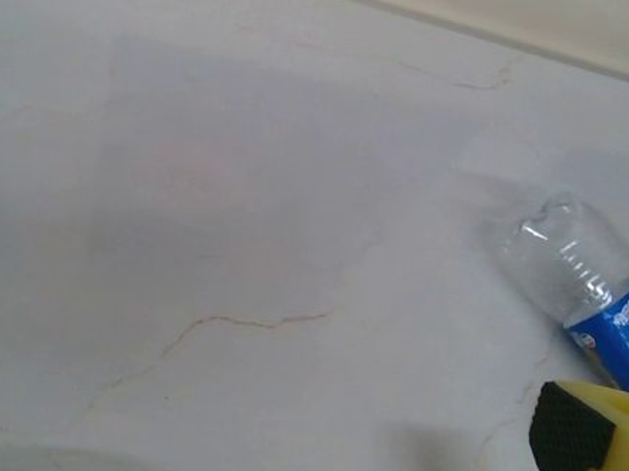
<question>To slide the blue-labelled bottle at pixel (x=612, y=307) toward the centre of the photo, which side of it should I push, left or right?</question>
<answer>right</answer>
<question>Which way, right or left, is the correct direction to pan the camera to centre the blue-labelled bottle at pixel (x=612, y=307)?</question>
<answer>right</answer>
